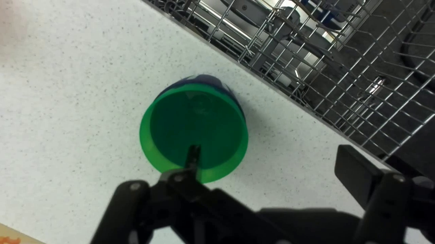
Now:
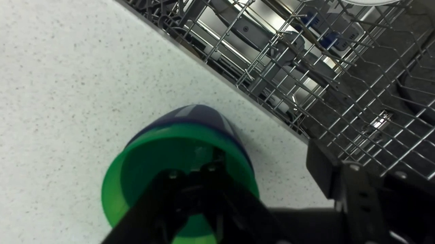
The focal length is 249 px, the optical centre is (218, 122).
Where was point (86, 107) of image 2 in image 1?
[114, 82]
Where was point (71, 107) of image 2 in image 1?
[103, 83]
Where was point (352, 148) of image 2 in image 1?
[348, 114]
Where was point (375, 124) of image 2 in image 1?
[370, 90]
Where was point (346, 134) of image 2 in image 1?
[342, 100]
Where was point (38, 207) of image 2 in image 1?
[82, 166]
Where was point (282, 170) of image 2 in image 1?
[275, 125]
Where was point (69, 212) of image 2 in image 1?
[107, 169]
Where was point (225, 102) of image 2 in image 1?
[224, 72]
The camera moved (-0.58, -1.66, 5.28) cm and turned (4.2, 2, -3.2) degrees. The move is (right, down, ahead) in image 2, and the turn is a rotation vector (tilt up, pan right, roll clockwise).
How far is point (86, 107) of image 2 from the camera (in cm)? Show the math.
In image 1: (114, 82)
Lens distortion: small
With the camera's turn undone = (114, 82) rotated by (-4.2, -2, 3.2) degrees = (107, 94)
Disparity in x = 107 - 86 = 21 px
Pixels from centre = 107 - 218 = -111 px
Depth = (focal length * move right - pixels from centre * move ahead) / disparity = (249 * (-0.58) - (-111) * 5.28) / 21 = (-144.42 - (-586.08)) / 21 = 441.66 / 21 = 21.0 cm
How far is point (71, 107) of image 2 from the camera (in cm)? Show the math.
In image 1: (103, 83)
Lens distortion: small
With the camera's turn undone = (103, 83) rotated by (-4.2, -2, 3.2) degrees = (95, 94)
Disparity in x = 95 - 71 = 24 px
Pixels from centre = 95 - 218 = -123 px
Depth = (focal length * move right - pixels from centre * move ahead) / disparity = (249 * (-0.58) - (-123) * 5.28) / 24 = (-144.42 - (-649.44)) / 24 = 505.02 / 24 = 21.0 cm
